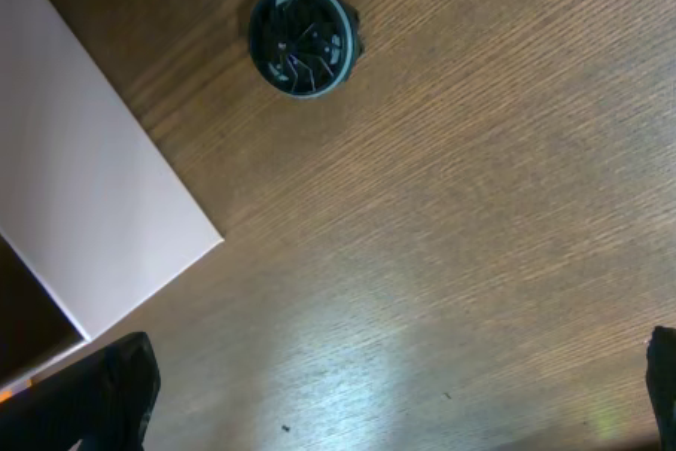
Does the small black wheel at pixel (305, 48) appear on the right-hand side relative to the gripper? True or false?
False
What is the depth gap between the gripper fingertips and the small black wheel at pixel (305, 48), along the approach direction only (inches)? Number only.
6.2
